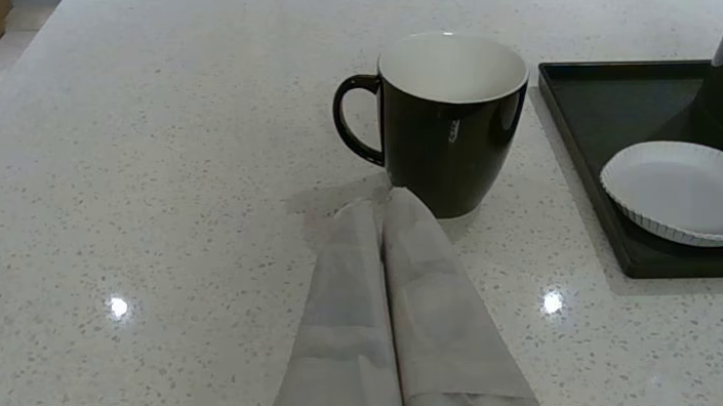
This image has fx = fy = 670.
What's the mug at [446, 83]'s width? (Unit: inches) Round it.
Roughly 4 in.
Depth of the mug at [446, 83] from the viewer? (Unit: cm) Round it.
Roughly 45 cm.
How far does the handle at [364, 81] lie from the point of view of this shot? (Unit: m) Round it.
Looks like 0.43 m.
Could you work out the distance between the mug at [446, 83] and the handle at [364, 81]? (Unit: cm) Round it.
Roughly 6 cm in a straight line.
